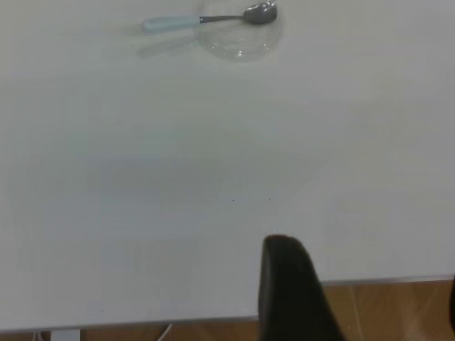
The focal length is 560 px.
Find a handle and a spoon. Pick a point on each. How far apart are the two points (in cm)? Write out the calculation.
Handle: at (171, 23), depth ≈ 56.1 cm
Spoon: at (262, 14), depth ≈ 56.2 cm
Gap in the image plane ≈ 9.0 cm
Depth gap = 56.2 − 56.1 = 0.1 cm
Distance = √(gap in the image plane² + depth gap²) = √(9.0² + 0.1²) = 9.0 cm
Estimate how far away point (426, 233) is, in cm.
47.3
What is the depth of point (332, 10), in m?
0.568
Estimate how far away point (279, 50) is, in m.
0.549
